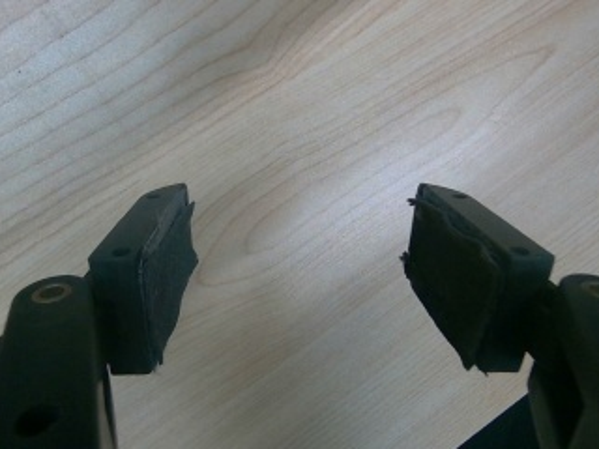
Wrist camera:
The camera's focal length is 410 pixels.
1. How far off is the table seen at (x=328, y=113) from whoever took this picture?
15.8 centimetres
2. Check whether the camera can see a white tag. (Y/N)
N
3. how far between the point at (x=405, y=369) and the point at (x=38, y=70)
18.3 centimetres
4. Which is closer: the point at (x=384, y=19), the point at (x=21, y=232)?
the point at (x=21, y=232)
